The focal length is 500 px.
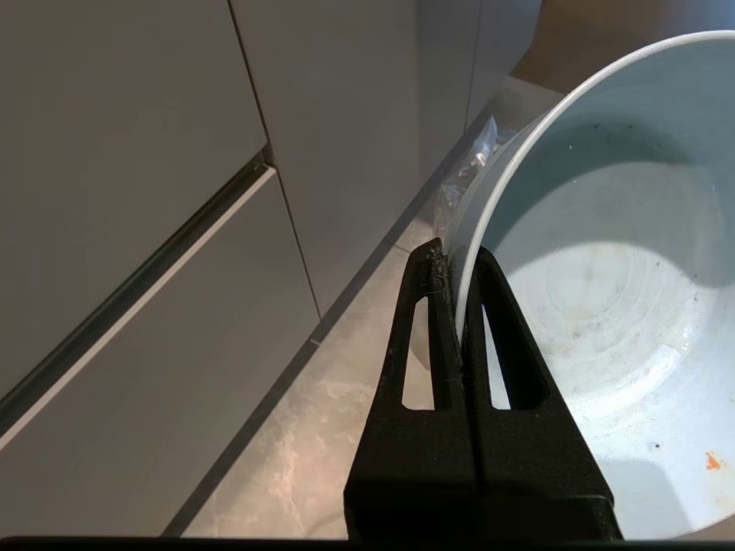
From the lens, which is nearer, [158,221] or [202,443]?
[158,221]

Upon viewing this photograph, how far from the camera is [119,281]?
1.270 ft

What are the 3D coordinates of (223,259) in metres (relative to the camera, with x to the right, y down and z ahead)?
(-0.136, -0.015, 0.484)

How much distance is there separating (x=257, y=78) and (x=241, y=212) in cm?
12.1

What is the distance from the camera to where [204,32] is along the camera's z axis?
0.354 metres

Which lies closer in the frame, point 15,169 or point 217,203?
point 15,169

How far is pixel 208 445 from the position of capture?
61.5 centimetres

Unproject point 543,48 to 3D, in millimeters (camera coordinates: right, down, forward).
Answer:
(458, -593, 1273)

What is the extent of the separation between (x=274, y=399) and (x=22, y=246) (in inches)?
21.28

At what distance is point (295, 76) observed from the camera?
45.6cm

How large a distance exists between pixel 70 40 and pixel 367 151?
0.398m

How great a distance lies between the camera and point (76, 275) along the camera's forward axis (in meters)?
0.354

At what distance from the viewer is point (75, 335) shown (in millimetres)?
387

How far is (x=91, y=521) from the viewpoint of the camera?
47.1 cm

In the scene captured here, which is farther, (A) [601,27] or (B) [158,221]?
(A) [601,27]

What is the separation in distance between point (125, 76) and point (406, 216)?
0.708 m

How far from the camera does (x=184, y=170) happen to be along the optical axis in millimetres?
396

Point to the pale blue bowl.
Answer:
(682, 306)
